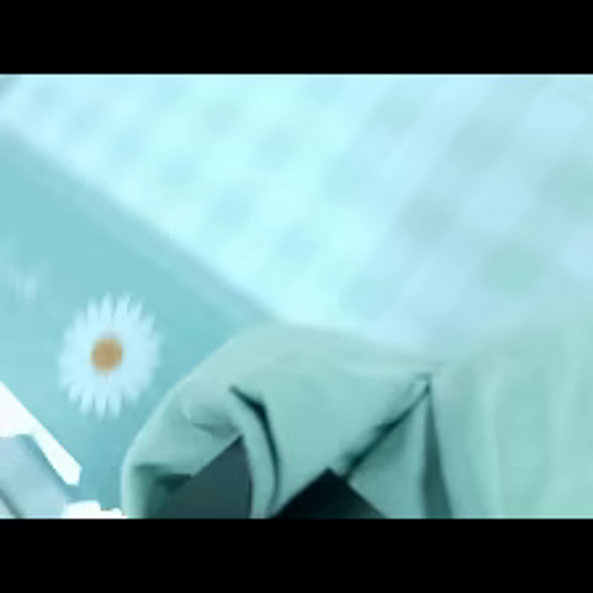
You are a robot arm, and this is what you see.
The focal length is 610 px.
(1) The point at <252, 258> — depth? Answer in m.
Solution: About 0.512 meters.
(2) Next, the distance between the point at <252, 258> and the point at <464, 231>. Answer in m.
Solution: About 0.170 meters.
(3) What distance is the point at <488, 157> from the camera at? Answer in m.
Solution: About 0.461 meters.
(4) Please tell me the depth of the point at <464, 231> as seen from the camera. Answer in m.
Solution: About 0.453 meters.
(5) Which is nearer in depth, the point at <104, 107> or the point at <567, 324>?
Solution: The point at <567, 324>.
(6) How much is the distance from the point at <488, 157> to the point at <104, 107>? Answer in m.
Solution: About 0.368 meters.
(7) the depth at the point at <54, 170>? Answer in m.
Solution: About 0.599 meters.
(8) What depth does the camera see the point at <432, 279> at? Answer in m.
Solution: About 0.450 meters.
